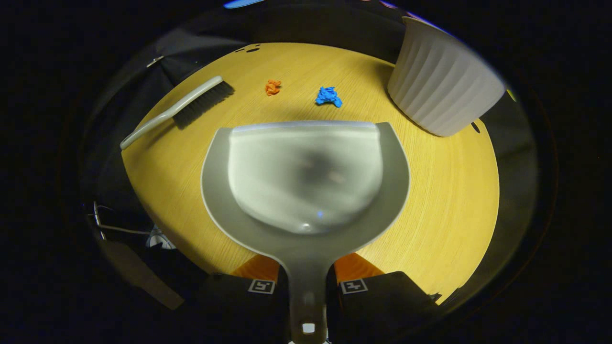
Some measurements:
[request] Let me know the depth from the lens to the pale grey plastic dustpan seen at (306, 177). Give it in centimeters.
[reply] 17.0 centimeters
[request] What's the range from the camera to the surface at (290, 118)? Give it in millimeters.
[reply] 219 millimeters
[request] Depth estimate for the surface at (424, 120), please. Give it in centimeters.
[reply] 19.0 centimeters
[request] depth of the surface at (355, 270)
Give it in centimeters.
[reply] 8.3 centimeters
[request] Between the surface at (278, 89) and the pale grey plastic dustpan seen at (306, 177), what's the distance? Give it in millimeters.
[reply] 201 millimeters
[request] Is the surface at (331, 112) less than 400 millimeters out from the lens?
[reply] yes
